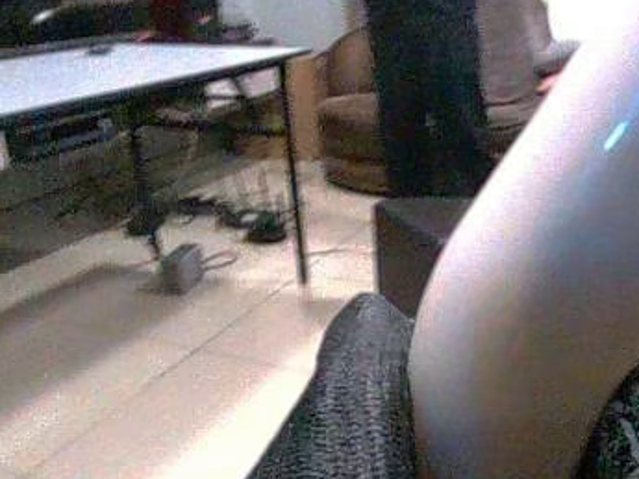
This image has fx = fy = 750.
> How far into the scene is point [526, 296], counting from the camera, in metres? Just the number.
0.065
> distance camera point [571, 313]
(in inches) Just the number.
2.5
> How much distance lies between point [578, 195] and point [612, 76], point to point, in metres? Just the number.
0.011
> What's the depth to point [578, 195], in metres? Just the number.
0.063
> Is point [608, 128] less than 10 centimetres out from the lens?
Yes
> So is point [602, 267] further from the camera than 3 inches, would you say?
No
